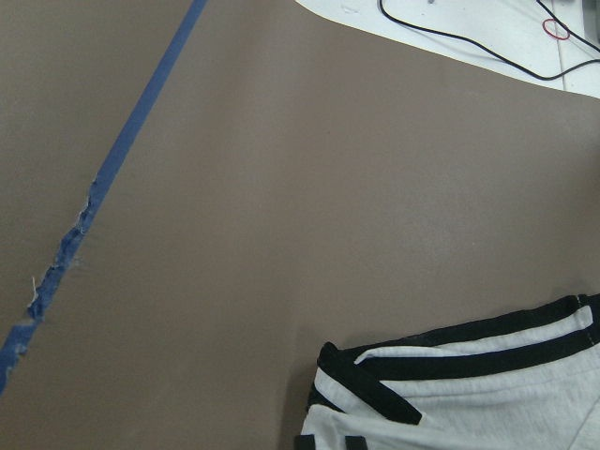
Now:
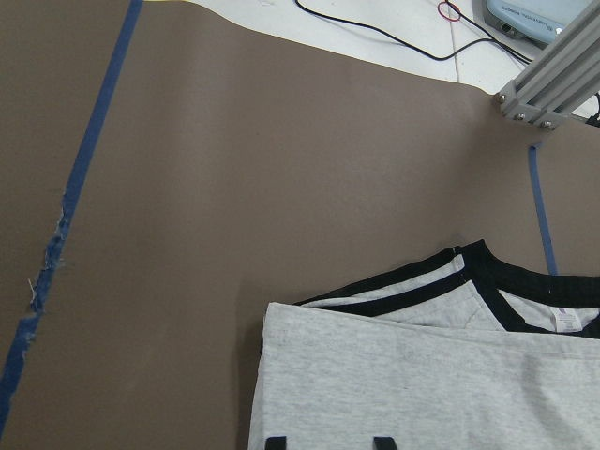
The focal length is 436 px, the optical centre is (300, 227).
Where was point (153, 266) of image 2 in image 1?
[184, 278]
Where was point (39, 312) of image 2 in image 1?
[37, 320]
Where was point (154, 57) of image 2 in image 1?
[219, 41]
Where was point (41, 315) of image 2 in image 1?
[39, 324]
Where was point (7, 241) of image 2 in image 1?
[17, 229]
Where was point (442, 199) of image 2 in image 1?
[560, 232]
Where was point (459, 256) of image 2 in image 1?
[586, 308]
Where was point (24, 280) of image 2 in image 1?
[28, 278]
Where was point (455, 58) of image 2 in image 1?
[563, 79]
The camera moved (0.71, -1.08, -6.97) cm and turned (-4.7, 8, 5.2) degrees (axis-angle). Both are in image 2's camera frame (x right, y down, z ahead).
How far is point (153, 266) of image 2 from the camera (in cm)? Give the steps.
Same point in image 1: (184, 278)
Lens distortion: small
Corrected for the turn = (184, 278) rotated by (4.7, -8, -5.2) degrees = (121, 257)
Shift in x = 121 - 153 = -32 px
Pixels from centre = 121 - 300 = -179 px
Depth = (focal length * move right - pixels from centre * move ahead) / shift = (436 * 0.71 - (-179) * (-6.97)) / (-32) = (309.56 - 1247.63) / (-32) = -938.07 / (-32) = 29.3 cm
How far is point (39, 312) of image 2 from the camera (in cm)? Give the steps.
Same point in image 1: (37, 320)
Lens distortion: small
Corrected for the turn = (37, 320) rotated by (4.7, -8, -5.2) degrees = (-39, 319)
Shift in x = -39 - 39 = -78 px
Pixels from centre = -39 - 300 = -339 px
Depth = (focal length * move right - pixels from centre * move ahead) / shift = (436 * 0.71 - (-339) * (-6.97)) / (-78) = (309.56 - 2362.83) / (-78) = -2053.27 / (-78) = 26.3 cm
